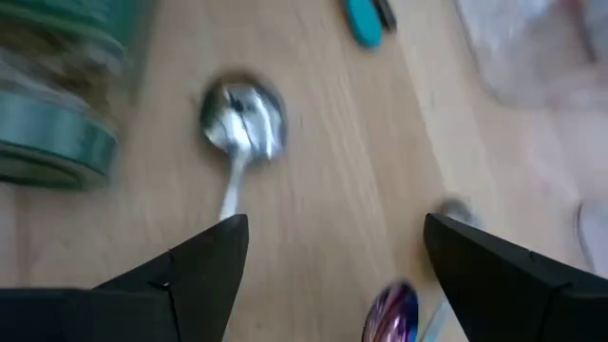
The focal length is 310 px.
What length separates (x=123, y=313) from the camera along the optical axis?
46 mm

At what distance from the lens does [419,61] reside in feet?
0.649

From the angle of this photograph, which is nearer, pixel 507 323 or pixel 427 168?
pixel 507 323

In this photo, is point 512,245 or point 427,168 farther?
point 427,168

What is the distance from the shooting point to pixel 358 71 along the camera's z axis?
0.172 meters

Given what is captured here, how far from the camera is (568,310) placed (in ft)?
0.178

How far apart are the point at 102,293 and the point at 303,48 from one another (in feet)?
0.474

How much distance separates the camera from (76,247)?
9.8 cm

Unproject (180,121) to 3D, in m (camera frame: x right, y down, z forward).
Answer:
(-0.050, -0.021, 0.123)

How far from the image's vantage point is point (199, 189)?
119 millimetres

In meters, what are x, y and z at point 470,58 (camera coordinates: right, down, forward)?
(0.122, -0.084, 0.225)

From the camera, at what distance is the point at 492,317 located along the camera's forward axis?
7.3 cm

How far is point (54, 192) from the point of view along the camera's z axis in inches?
3.92

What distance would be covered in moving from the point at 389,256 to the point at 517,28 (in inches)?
9.97

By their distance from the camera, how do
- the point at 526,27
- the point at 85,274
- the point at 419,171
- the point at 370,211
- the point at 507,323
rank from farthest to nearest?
1. the point at 526,27
2. the point at 419,171
3. the point at 370,211
4. the point at 85,274
5. the point at 507,323

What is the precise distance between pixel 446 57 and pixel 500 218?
0.113 metres

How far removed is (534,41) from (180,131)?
1.043 feet
